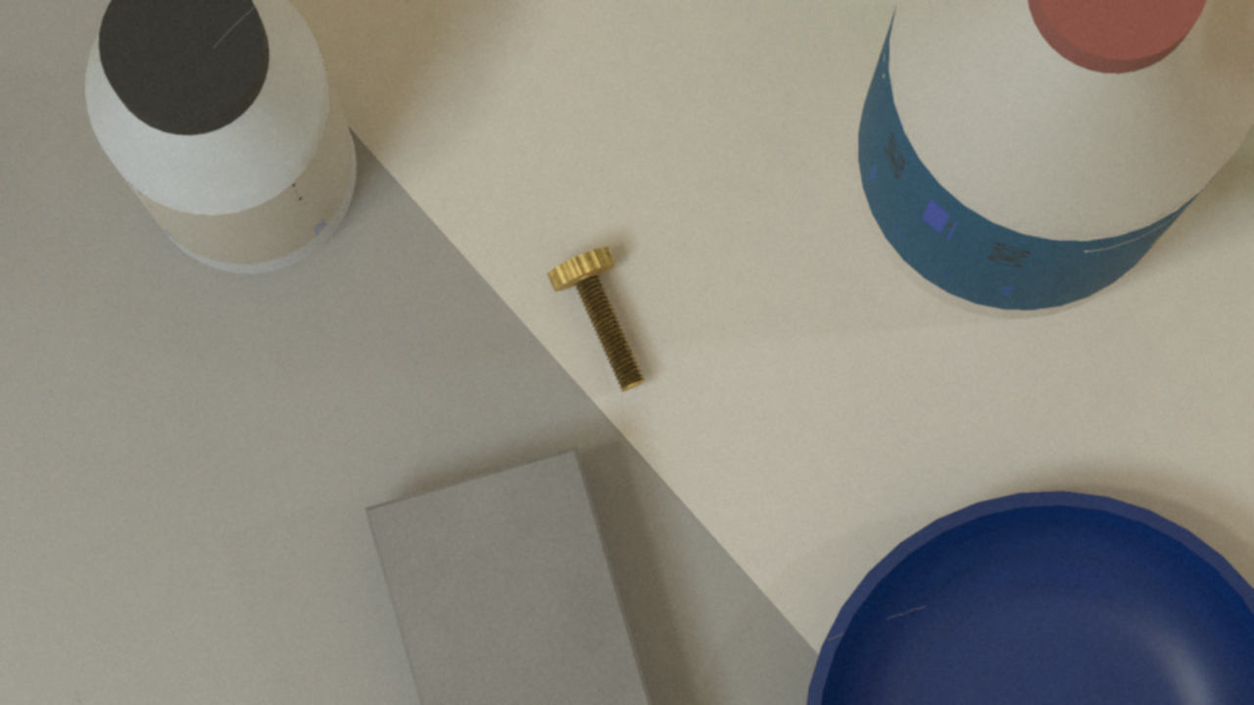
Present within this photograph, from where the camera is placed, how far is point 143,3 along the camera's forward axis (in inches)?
30.00

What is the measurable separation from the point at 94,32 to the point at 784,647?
0.199 meters

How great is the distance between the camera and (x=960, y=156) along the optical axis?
0.761 metres

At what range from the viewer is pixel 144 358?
2.949 feet

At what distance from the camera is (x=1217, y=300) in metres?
0.900

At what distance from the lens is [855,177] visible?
903 millimetres

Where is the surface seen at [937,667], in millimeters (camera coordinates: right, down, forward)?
(66, 67, 887)

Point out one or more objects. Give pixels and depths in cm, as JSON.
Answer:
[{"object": "bolt", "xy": [600, 310], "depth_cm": 89.0}]

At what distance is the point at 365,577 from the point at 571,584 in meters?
0.052

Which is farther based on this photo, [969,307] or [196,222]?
[969,307]

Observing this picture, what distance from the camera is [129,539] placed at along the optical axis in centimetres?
89.4

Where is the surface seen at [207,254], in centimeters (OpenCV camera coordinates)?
(-8.8, -2.1, 87.7)

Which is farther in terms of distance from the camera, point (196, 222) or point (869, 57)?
point (869, 57)

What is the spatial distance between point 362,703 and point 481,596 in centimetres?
4.4

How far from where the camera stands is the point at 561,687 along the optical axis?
0.863m

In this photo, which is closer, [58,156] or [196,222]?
[196,222]

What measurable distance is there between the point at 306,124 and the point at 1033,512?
182mm

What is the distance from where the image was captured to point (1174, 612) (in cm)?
88.4
